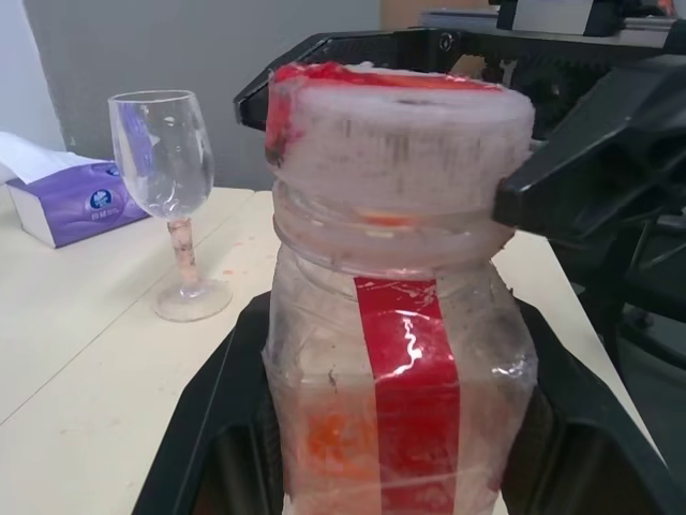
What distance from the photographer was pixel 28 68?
0.669 m

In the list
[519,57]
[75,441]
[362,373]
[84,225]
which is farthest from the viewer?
[84,225]

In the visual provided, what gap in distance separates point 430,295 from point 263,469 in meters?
0.035

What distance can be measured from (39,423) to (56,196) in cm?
27.2

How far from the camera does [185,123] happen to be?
0.945 ft

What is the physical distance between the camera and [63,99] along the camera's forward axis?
28.14 inches

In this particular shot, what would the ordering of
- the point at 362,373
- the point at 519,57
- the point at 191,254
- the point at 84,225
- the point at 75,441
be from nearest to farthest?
the point at 362,373 → the point at 519,57 → the point at 75,441 → the point at 191,254 → the point at 84,225

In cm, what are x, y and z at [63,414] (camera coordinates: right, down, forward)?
(-17.4, 9.7, 26.2)

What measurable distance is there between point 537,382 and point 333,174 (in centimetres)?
4.2

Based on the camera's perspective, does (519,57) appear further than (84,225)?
No

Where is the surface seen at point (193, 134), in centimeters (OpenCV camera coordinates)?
(-10.4, -8.8, 29.5)

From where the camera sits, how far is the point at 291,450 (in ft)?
0.208

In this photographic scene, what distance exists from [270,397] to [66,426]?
261mm

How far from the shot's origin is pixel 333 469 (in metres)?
0.063

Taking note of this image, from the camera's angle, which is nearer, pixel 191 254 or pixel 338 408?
pixel 338 408

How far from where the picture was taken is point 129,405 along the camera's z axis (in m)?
0.270

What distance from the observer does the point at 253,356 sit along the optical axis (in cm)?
6.7

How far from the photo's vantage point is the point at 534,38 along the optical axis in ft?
0.371

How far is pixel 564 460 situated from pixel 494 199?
0.038 metres

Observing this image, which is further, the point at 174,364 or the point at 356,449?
the point at 174,364

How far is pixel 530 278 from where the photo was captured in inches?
16.25

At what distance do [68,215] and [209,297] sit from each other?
0.212 metres

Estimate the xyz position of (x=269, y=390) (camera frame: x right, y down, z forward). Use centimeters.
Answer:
(-1.1, 1.9, 6.2)
